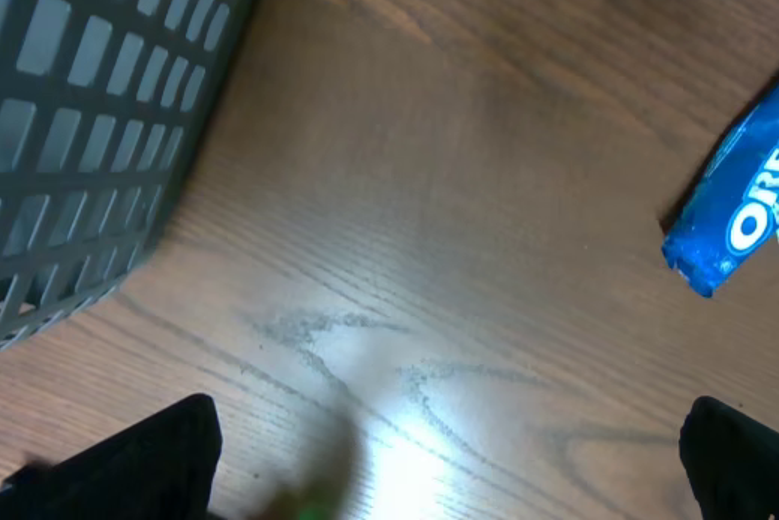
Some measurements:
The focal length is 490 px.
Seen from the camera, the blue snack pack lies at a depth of 0.294 m.
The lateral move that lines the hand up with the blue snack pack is 0.201 m to the right.
